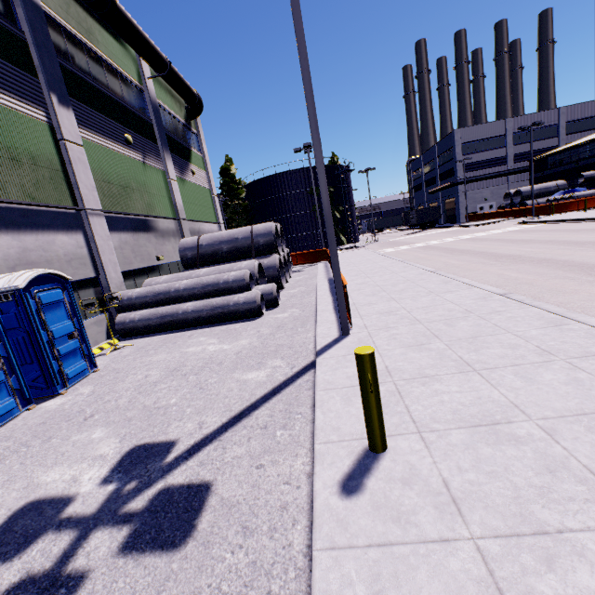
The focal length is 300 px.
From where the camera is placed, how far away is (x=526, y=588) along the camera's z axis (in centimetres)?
195

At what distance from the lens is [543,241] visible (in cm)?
1730

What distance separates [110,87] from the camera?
576 inches

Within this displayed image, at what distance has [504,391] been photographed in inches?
156

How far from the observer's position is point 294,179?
43.4m

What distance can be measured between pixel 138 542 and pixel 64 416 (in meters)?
4.32

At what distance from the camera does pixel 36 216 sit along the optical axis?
376 inches

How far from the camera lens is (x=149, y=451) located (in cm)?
434

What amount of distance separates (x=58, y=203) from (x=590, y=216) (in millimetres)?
34321

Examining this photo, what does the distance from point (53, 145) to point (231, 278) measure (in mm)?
7788

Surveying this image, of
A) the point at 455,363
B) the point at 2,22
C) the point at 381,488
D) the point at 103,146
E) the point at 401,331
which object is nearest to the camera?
the point at 381,488

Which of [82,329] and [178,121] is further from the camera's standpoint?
[178,121]

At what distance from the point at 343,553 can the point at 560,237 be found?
22127 mm

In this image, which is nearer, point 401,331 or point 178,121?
point 401,331

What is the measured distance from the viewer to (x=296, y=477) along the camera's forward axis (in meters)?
3.38

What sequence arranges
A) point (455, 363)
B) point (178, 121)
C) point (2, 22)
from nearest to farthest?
point (455, 363)
point (2, 22)
point (178, 121)

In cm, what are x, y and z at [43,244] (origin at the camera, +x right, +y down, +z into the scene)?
(-822, -173, 962)

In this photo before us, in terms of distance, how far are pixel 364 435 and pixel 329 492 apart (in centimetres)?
89

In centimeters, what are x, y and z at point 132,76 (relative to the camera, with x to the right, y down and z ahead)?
(-920, -1232, 1659)

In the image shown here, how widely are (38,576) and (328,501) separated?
110 inches

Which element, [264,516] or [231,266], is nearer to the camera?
[264,516]

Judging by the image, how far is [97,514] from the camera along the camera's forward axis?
337 centimetres

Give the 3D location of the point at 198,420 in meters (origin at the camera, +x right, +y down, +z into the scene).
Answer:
(-1.63, 2.03, 4.90)
